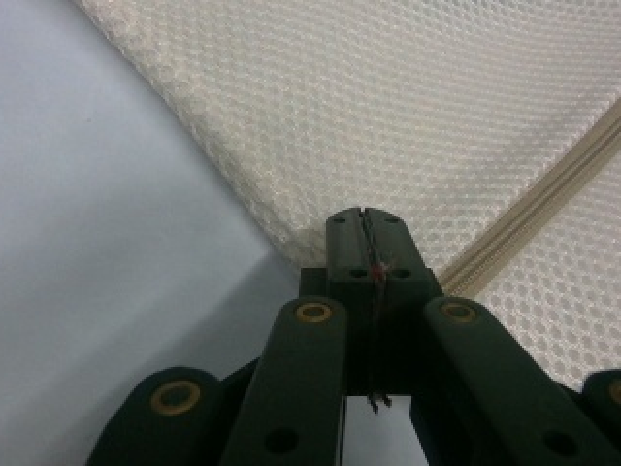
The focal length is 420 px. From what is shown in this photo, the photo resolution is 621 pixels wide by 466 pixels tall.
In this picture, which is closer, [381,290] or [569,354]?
[381,290]

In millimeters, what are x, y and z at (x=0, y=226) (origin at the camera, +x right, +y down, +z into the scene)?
(-74, -2, 103)

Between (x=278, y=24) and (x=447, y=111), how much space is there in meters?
0.06

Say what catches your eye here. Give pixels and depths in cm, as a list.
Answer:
- zipper tape (590,154): 12.8 cm

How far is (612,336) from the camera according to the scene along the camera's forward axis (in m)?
0.10

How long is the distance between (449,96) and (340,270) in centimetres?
8.9

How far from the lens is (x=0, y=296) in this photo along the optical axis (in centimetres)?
9.8

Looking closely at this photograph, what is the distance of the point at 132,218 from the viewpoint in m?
0.11

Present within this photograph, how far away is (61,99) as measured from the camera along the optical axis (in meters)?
0.12

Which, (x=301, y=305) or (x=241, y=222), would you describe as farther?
(x=241, y=222)

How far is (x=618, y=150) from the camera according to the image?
13.3cm

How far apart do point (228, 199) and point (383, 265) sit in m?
0.05

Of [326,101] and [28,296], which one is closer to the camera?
[28,296]

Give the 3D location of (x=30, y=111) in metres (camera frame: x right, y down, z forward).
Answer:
(-0.075, -0.032, 0.113)

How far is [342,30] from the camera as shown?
0.14 m

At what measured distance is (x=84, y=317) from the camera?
99 millimetres

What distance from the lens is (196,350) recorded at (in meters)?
0.10

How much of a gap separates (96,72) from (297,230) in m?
0.08
